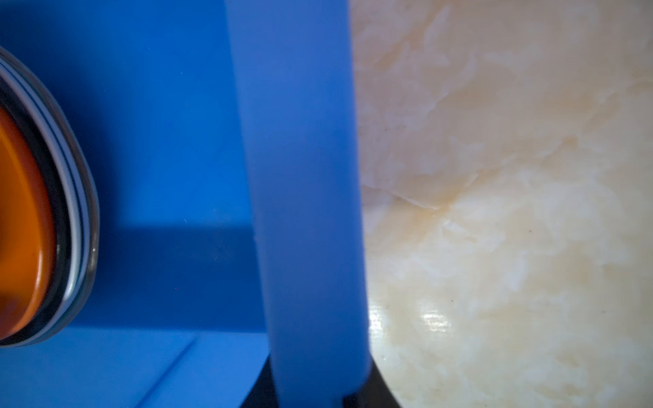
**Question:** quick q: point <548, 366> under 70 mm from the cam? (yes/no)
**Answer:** No

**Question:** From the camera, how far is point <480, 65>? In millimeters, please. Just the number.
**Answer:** 116

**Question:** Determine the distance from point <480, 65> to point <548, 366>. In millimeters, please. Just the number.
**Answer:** 164

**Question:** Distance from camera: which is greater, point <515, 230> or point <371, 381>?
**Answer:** point <515, 230>

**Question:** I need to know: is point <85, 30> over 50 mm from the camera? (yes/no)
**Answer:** Yes

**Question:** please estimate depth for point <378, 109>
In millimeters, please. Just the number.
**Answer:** 127

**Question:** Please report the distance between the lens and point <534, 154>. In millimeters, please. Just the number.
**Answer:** 118

